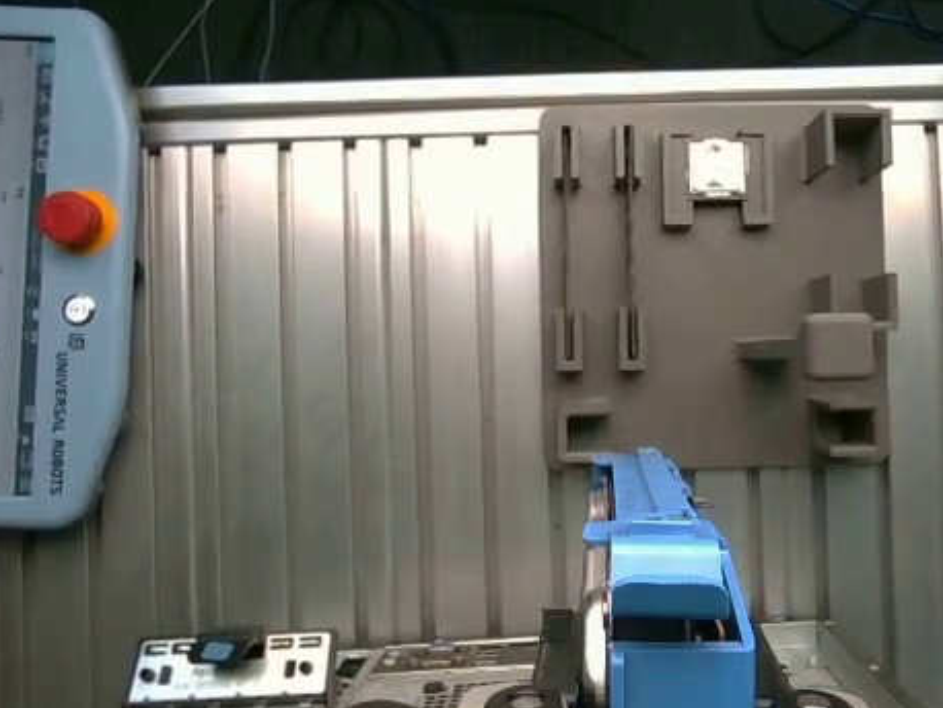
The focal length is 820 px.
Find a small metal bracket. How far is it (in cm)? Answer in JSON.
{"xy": [233, 674], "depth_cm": 35.5}
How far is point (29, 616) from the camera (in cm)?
48.1
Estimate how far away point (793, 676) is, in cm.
43.7
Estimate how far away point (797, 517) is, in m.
0.489
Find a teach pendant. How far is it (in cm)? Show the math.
Pixel: (17, 262)
Endpoints: (31, 9), (31, 527)
Apparent size = 527 - 9 = 518 px
Real size ≈ 29.3 cm
Depth = focal length · real size / apparent size = 820 · 29.3 / 518 = 46.4 cm
